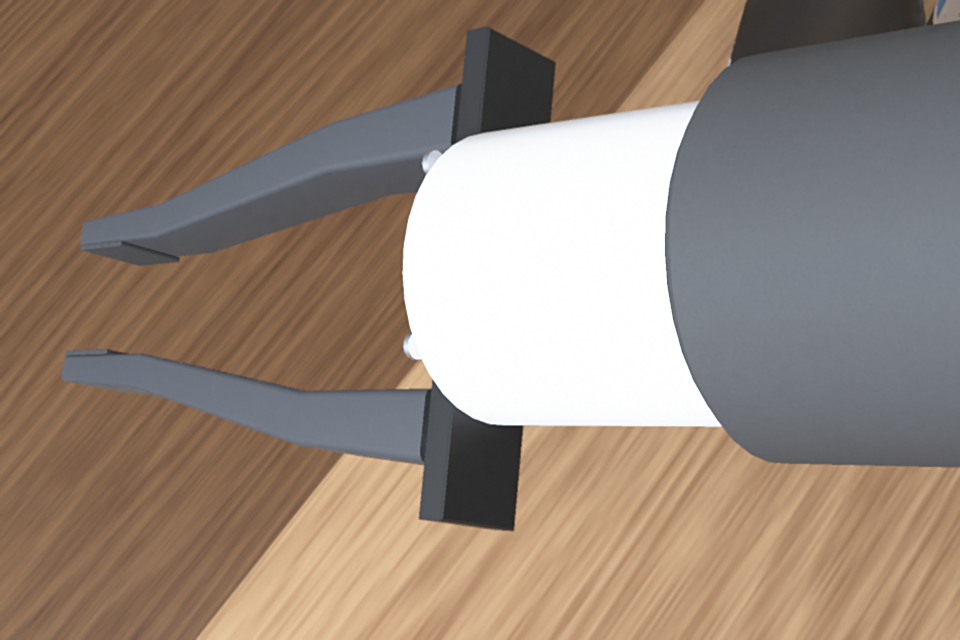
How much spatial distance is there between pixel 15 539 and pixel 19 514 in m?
0.020

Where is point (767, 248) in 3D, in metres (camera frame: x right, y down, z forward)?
(0.041, -0.010, 0.226)

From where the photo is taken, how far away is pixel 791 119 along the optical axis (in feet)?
0.752

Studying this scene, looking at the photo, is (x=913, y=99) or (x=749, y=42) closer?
(x=913, y=99)

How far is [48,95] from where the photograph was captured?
137.9 cm

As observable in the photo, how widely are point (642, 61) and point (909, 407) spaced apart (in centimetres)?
119.9

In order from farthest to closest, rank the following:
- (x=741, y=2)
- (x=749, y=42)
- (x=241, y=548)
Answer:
(x=241, y=548) > (x=741, y=2) > (x=749, y=42)

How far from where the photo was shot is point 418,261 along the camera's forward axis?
0.911ft

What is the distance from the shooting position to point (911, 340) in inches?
8.46

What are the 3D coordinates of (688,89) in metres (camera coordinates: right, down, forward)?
(0.087, -0.096, 0.650)

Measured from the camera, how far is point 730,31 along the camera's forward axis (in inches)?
26.02

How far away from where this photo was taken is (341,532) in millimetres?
578

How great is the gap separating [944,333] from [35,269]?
1187mm

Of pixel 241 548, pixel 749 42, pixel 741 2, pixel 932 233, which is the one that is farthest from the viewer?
pixel 241 548

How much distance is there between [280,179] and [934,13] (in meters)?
0.371

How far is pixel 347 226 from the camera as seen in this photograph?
4.365ft

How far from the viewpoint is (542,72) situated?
0.314 meters

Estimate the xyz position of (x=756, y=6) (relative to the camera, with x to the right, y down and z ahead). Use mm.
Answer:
(87, -99, 492)

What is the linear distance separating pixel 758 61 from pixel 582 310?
4.9 cm

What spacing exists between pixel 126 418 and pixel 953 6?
0.842m

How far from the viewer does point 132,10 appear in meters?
1.413

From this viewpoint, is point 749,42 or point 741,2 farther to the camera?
point 741,2

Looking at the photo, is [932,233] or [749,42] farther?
[749,42]
